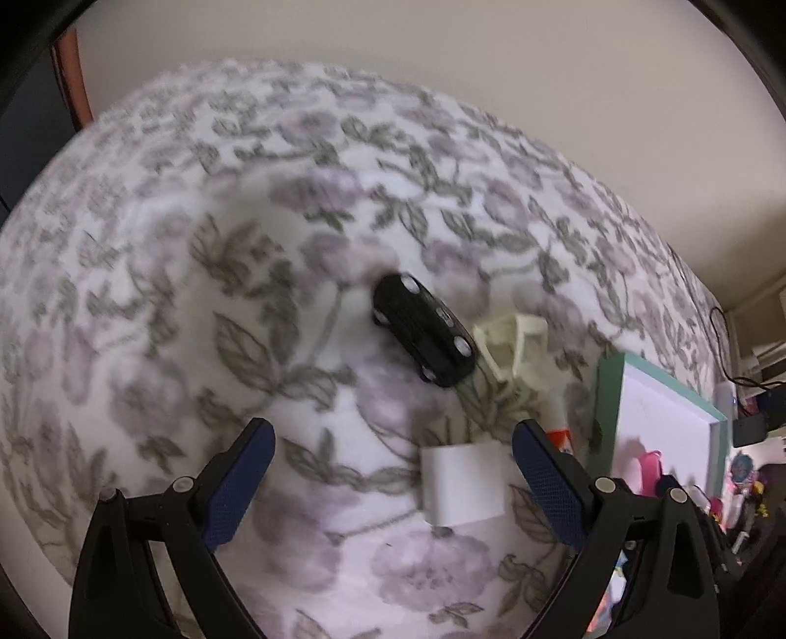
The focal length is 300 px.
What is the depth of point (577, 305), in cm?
21.8
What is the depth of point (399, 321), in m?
0.17
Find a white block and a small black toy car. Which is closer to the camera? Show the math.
White block: at (462, 478), depth ≈ 13.4 cm
Small black toy car: at (418, 320), depth ≈ 16.1 cm
Comparison: 13.4 < 16.1
Answer: white block
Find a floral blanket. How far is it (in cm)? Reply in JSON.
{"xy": [192, 262], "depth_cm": 17.3}
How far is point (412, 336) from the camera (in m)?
0.17
